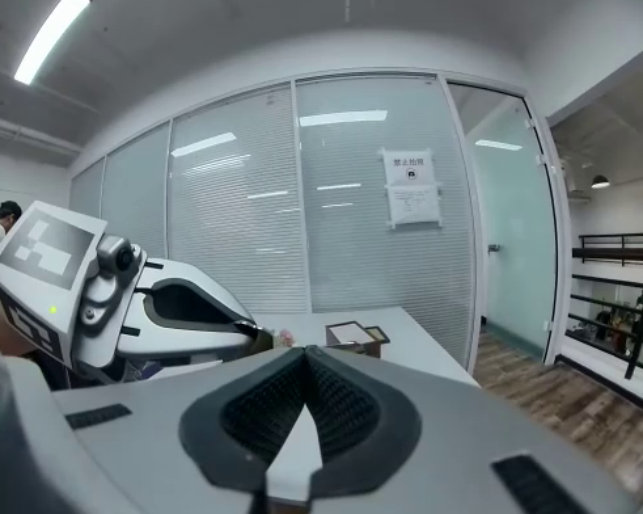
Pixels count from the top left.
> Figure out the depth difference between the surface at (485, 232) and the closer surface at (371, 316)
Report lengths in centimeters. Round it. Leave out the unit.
88
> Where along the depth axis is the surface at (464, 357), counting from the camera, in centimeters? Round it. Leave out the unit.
116
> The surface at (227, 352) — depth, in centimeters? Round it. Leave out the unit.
13
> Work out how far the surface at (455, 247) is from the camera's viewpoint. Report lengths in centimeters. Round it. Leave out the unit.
114
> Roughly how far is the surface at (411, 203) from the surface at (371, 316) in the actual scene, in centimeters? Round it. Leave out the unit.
71
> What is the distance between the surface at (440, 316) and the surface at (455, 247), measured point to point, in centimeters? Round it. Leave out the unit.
45
